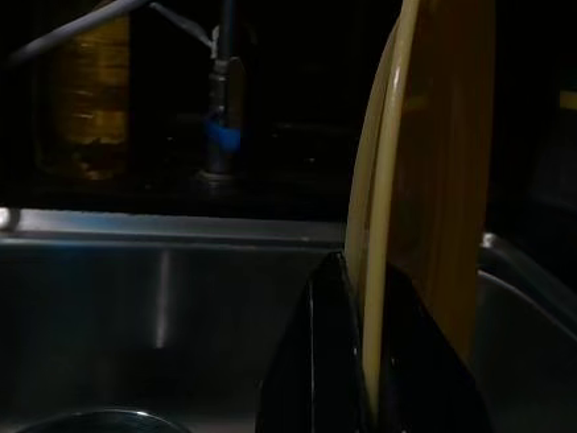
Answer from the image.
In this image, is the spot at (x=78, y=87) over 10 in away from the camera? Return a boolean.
True
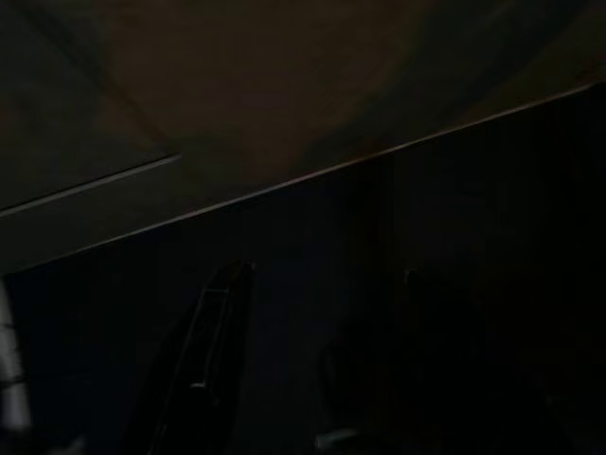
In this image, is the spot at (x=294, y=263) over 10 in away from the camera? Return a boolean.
True
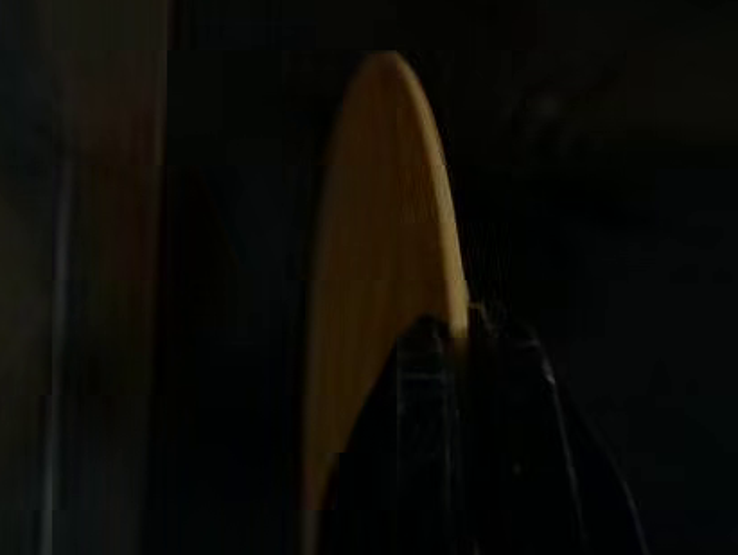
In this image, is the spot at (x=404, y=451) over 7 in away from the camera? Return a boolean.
False
